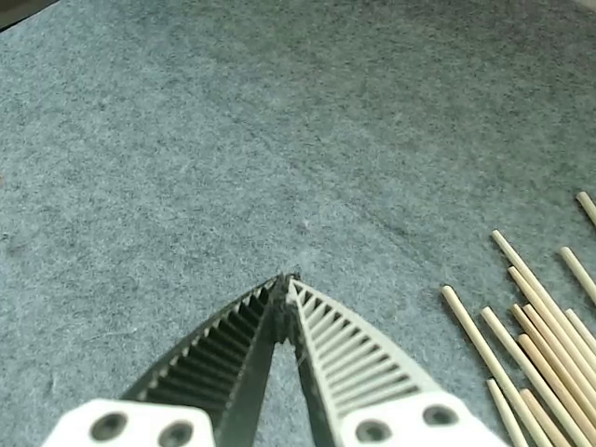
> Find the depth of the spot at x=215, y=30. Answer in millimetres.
341 mm
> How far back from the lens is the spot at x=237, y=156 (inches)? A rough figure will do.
11 in
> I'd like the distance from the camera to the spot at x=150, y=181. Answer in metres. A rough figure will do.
0.27 m
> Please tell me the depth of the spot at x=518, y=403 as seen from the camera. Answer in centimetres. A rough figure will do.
20 cm
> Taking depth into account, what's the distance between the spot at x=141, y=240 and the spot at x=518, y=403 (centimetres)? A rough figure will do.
22 cm
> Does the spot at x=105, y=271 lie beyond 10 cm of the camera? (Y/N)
Y
